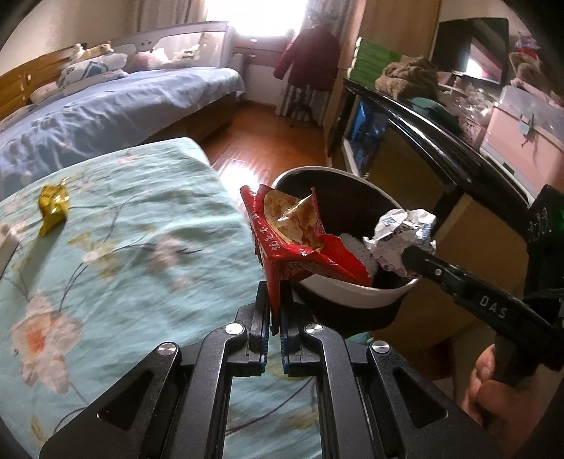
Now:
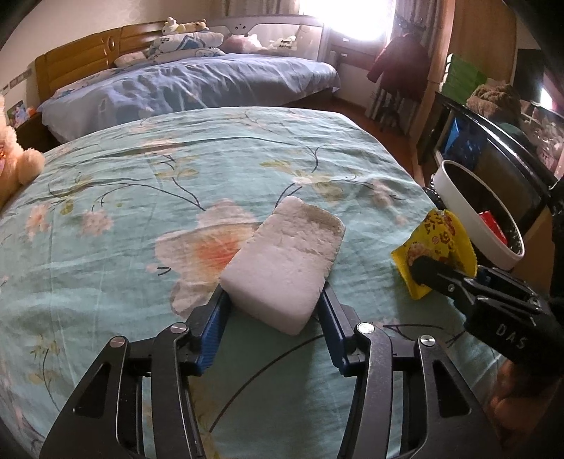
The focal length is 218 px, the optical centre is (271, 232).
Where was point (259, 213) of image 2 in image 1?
[54, 302]
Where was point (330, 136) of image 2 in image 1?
[146, 181]
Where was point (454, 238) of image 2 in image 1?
moved
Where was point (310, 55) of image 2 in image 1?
[215, 61]
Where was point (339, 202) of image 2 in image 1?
[114, 277]
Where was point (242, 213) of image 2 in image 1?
[45, 303]
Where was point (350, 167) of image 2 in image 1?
[145, 223]
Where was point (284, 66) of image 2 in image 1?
[172, 83]
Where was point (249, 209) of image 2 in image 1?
[49, 298]
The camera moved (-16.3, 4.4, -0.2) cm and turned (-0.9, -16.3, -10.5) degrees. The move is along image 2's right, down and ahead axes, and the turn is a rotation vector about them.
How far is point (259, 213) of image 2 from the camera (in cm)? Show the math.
Match in image 1: (54, 302)
Lens distortion: too large to triangulate
Depth ≈ 17.5 cm
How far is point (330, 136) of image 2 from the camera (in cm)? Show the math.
Match in image 1: (146, 181)
Lens distortion: too large to triangulate
Depth ≈ 29.3 cm
